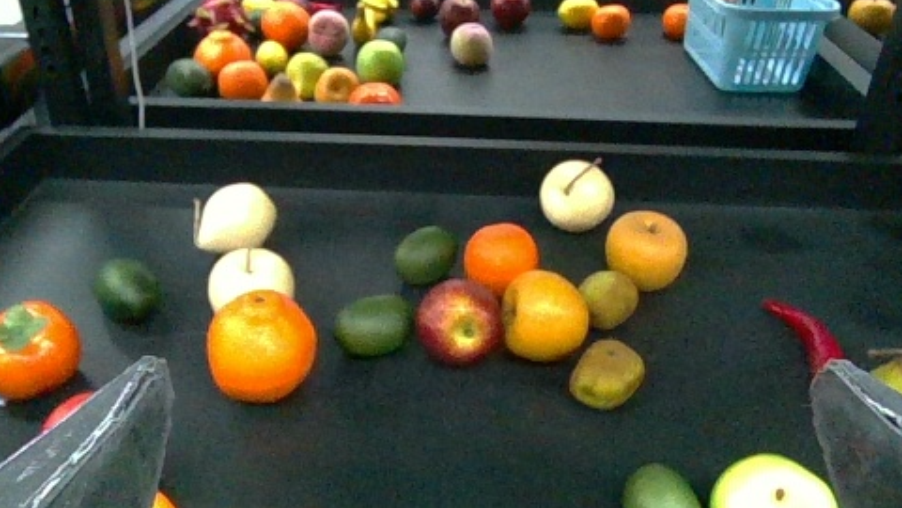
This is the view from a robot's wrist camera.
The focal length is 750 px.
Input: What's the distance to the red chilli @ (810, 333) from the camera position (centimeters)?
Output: Depth: 71.7 cm.
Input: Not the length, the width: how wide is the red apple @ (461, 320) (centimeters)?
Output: That'd be about 7.8 cm.
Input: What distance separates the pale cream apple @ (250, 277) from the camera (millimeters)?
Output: About 719 mm.
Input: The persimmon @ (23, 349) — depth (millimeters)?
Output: I'd say 627 mm.
